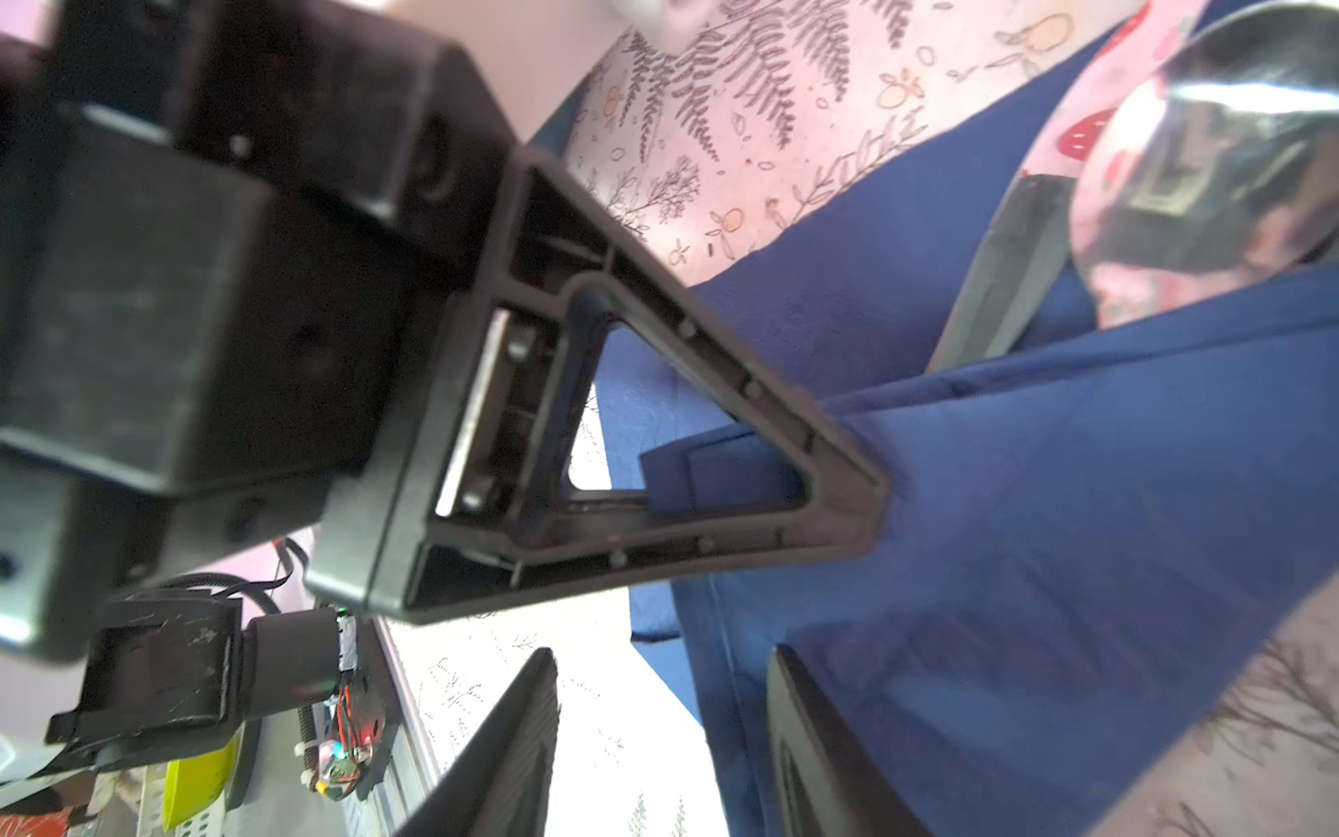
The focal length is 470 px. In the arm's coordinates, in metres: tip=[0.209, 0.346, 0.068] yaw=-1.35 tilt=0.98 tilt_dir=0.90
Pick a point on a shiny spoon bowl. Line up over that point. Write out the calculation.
Shiny spoon bowl: at (1206, 193)
Going straight down, the gripper lands at: (689, 665)
Error right in the image ≈ 0.093 m
Error up in the image ≈ 0.080 m
Image right, in the arm's axes = (cos(yaw), sin(yaw)) = (cos(-1.35), sin(-1.35)) = (0.219, -0.976)
Image up, in the arm's axes = (-sin(yaw), cos(yaw)) = (0.976, 0.219)
Move = error right * image right + error up * image up = 0.093 * (0.219, -0.976) + 0.080 * (0.976, 0.219) = (0.098, -0.073) m
Target = tip + move = (0.209, 0.346) + (0.098, -0.073) = (0.307, 0.273) m
Distance to move = sqrt(0.098^2 + (-0.073)^2) = 0.122 m
Lined up already (within 0.02 m)? 0.122 >= 0.02, so no
